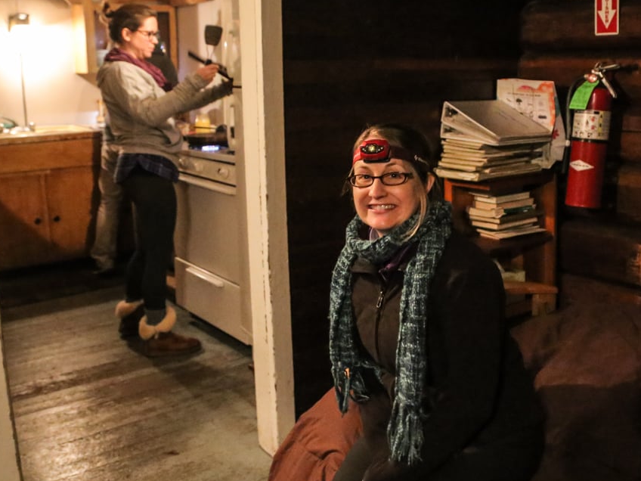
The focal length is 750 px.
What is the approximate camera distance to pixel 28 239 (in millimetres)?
5304

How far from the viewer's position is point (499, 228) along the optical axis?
2.96m

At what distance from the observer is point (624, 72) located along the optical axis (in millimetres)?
2928

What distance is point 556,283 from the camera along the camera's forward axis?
330 cm

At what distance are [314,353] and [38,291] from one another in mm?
2811

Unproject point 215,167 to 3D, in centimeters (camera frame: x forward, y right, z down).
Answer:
(390, -53, -38)

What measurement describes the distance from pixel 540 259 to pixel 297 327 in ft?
3.68

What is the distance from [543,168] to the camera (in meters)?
3.10

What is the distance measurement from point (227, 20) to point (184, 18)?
6.61ft

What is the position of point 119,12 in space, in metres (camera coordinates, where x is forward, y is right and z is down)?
(3.71, -0.98, -1.11)

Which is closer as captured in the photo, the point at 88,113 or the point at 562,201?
the point at 562,201

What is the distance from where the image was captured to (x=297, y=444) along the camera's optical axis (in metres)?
2.27

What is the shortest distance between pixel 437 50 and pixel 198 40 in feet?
9.78

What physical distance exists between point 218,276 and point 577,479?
2572 millimetres

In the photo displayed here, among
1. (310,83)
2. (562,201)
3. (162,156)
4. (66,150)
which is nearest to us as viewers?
(310,83)

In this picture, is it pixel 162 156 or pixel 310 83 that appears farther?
pixel 162 156

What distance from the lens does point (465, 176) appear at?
2890mm

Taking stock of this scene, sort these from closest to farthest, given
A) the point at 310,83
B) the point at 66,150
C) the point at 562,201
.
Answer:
the point at 310,83
the point at 562,201
the point at 66,150

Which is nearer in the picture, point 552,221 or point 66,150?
point 552,221

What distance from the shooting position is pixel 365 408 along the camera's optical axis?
1.96 m

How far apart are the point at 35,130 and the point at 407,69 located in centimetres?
352

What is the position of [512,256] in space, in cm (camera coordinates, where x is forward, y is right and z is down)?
(325, 85, 7)

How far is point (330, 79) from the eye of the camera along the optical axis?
9.14ft
